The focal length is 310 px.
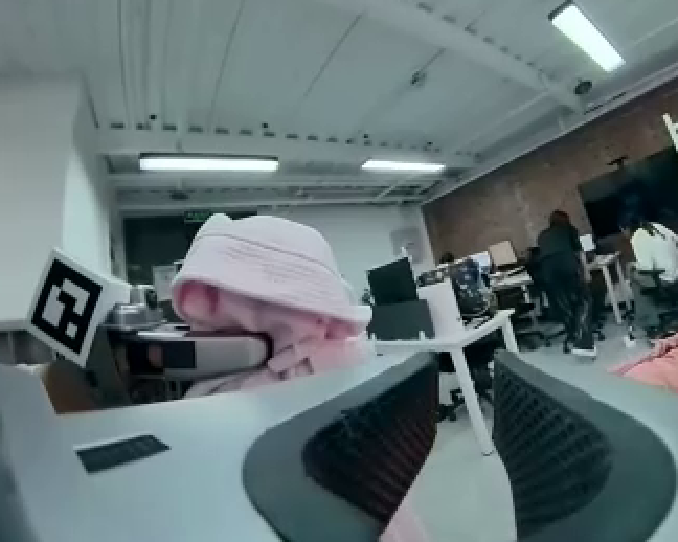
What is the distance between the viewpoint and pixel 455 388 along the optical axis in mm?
3018

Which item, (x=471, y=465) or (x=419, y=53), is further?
(x=419, y=53)

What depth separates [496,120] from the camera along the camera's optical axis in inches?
140.09

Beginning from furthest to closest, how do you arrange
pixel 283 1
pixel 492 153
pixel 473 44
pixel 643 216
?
pixel 492 153, pixel 643 216, pixel 473 44, pixel 283 1

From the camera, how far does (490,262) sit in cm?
483.2

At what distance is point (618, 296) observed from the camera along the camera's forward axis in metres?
3.07

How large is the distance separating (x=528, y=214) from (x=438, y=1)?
11.916 feet

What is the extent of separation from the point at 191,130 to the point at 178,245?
2034 millimetres

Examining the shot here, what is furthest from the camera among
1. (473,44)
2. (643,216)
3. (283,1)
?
(643,216)

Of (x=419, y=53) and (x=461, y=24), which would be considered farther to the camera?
(x=419, y=53)

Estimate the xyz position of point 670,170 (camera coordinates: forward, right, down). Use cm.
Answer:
(204.7, 356.3, -95.2)

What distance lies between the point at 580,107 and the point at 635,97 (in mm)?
772

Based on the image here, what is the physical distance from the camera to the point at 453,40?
1.92m

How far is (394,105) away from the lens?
3165 millimetres

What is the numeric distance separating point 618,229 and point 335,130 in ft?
12.38

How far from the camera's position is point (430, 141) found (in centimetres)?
420.8

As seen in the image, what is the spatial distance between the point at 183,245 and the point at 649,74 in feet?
22.60

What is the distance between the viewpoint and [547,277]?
114.81 inches

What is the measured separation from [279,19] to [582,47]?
2.41 metres

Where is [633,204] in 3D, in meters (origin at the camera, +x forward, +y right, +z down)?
(2.561, 3.386, -0.643)

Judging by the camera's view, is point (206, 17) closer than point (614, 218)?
Yes

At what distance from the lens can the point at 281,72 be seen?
248.7cm

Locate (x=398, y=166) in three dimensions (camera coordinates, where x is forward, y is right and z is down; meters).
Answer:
(3.980, 0.733, -1.365)
